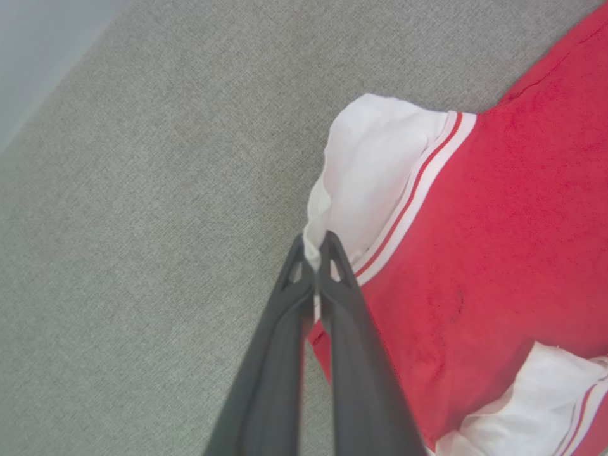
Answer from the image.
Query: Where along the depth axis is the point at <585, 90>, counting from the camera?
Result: 0.175 m
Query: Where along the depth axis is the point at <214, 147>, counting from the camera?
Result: 0.208 m
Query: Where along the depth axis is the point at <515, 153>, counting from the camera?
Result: 0.183 m
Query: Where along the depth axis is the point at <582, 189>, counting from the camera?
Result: 0.179 m
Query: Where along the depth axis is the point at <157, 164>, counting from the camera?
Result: 0.215 m
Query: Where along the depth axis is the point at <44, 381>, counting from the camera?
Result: 0.231 m
